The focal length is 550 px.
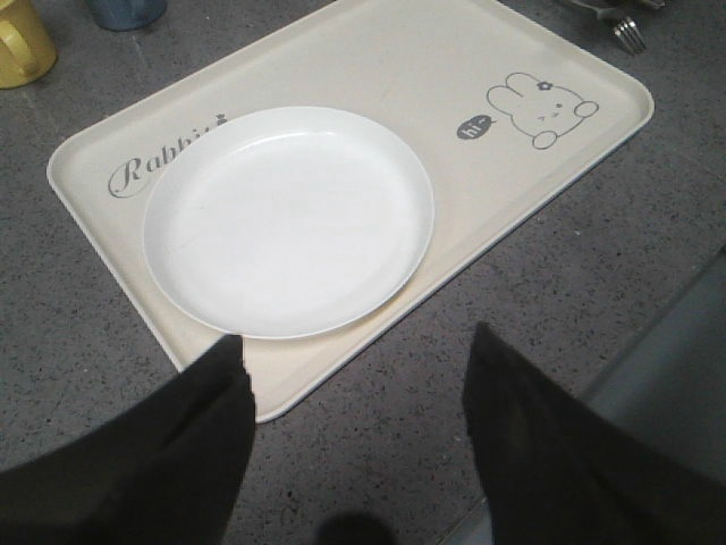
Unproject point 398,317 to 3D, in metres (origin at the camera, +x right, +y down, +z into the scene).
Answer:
(0.020, 0.041, 0.325)

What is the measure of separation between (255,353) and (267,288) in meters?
0.04

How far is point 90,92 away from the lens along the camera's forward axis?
45.5cm

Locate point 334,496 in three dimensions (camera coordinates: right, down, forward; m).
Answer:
(-0.015, 0.124, 0.277)

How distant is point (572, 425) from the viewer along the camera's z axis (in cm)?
8.1

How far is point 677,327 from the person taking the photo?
0.32m

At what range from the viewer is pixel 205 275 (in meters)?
0.35

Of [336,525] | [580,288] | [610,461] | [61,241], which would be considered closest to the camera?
[610,461]

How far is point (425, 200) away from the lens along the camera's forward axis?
0.36 meters

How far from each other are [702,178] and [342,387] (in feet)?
0.92

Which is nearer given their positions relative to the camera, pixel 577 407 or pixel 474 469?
pixel 577 407

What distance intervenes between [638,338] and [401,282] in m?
0.14

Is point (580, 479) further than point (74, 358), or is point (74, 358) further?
point (74, 358)

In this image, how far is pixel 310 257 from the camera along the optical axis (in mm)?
353

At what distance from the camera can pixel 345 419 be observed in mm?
299

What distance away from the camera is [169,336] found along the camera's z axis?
326mm

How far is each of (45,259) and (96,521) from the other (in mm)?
352

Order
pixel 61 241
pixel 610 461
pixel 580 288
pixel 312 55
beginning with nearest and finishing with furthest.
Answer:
pixel 610 461
pixel 580 288
pixel 61 241
pixel 312 55

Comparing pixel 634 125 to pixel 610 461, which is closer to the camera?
pixel 610 461

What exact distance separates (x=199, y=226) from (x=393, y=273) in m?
0.13

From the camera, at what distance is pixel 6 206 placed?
1.281 ft

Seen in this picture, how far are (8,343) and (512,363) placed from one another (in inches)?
13.06

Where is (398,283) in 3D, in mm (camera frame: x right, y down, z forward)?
(21, 21, 329)
